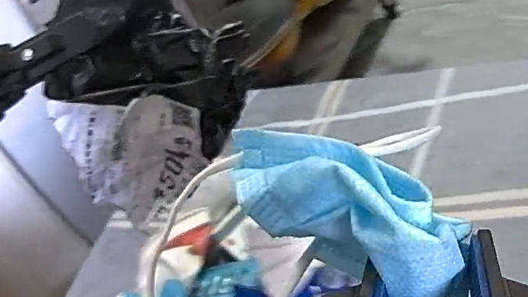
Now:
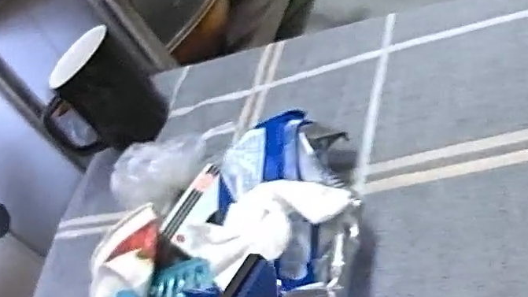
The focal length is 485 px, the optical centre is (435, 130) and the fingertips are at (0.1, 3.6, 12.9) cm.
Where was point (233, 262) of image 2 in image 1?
[282, 265]
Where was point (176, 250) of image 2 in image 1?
[224, 252]
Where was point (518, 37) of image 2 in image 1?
out of view
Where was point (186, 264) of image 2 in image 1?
[232, 265]
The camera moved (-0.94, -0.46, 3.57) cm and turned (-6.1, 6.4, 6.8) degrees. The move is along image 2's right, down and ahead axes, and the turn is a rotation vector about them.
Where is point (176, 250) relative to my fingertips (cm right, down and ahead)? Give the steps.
Same point in image 1: (224, 252)
Lens distortion: noticeable, but triangulation still works here
Without the rotation = (224, 252) rotated by (6.1, -6.4, -6.8) degrees = (176, 231)
Disparity in y = 231 - 250 = -19 px
Pixels from centre = 231 - 130 = 101 px
Depth = (focal length × move down - pixels from centre × move ahead) / disparity = (485 × (-0.46) - 101 × 3.57) / (-19) = (-223.1 - 360.57) / (-19) = -583.67 / (-19) = 30.7 cm
Right of the camera ≈ -18.8 cm
Down from the camera ≈ 8.6 cm
From the fingertips = (right, down, depth) - fingertips = (-18.8, 8.6, 30.7) - (0.1, 3.6, 12.9) = (-18.9, 5.0, 17.8) cm
Is that point where the fingertips would close? no
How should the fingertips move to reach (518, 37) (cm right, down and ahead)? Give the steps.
Same point in image 1: out of view, so can't triangulate
Estimated depth ≈ 35.1 cm
Right of the camera ≈ 6.1 cm
Down from the camera ≈ -6.9 cm
From the fingertips = (right, down, depth) - fingertips = (6.1, -6.9, 35.1) - (0.1, 3.6, 12.9) = (6.0, -10.5, 22.2) cm
Is that point where the fingertips would close? no
